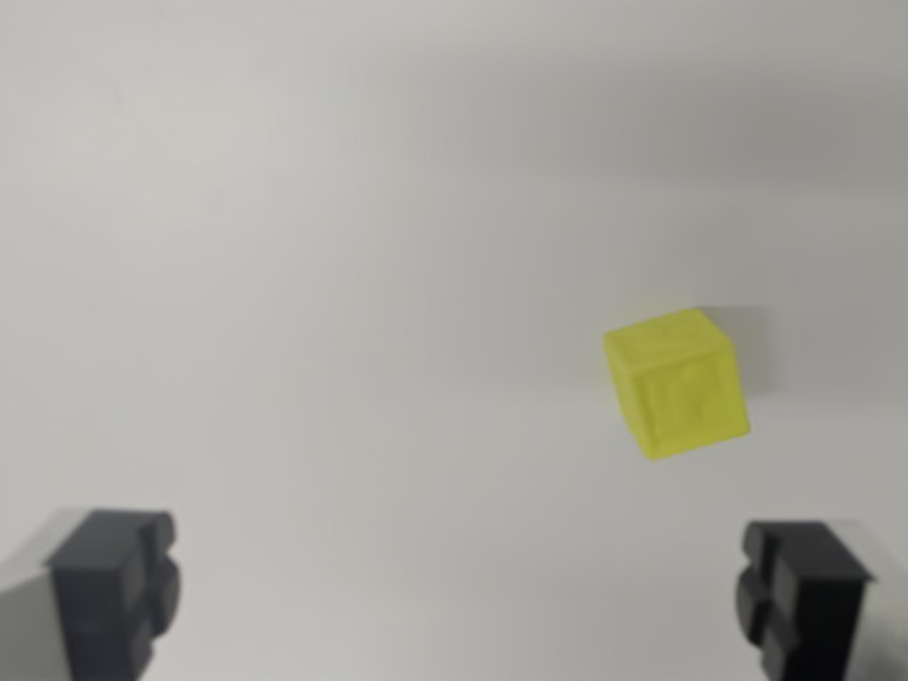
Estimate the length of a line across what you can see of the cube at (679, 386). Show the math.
True size ≈ 7.2 cm
Edge pixels: (660, 317), (696, 447)
Size in pixels = √((696 - 660)² + (447 - 317)²) = 135 px
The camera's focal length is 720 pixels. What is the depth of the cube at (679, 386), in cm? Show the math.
Distance from the camera = focal length × true size / size in pixels = 720 × 7.2 / 135 = 38.4 cm
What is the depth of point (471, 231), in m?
0.388
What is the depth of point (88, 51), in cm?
36.1
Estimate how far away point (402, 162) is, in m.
0.376
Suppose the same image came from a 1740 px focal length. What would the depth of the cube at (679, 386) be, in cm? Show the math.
Distance from the camera = focal length × true size / size in pixels = 1740 × 7.2 / 135 = 92.8 cm
